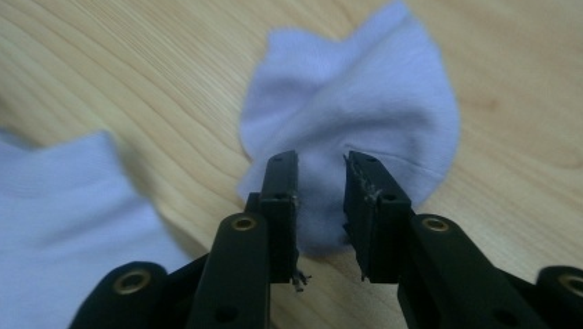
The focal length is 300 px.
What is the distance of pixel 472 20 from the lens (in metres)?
0.158

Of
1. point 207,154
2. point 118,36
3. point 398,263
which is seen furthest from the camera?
point 118,36

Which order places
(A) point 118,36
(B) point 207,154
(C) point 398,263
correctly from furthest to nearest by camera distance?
(A) point 118,36 → (B) point 207,154 → (C) point 398,263

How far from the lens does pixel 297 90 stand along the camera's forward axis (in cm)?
10.8

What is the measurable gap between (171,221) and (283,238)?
0.059 meters

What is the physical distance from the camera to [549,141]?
0.437 feet

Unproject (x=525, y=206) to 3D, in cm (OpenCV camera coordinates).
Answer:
(9.5, 1.7, 12.2)

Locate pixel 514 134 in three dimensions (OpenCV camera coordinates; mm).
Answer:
(100, -13, 134)

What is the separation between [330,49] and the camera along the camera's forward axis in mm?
120

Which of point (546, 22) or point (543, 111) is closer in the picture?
point (543, 111)

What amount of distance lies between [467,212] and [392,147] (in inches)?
2.07

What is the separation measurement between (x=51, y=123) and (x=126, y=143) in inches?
1.32

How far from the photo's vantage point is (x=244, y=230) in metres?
0.068

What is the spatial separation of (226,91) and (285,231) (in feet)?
0.275

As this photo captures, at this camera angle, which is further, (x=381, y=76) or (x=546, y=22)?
(x=546, y=22)

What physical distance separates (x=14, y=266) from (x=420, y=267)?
0.415ft

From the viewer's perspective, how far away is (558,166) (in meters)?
0.129

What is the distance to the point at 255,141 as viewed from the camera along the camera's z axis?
0.122m

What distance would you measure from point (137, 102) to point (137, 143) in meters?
0.020

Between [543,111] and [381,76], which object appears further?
[543,111]

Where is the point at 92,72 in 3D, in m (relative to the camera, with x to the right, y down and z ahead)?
(-0.091, -0.042, 0.136)

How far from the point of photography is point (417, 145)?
9.1cm

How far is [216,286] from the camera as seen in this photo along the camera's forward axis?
0.053 metres
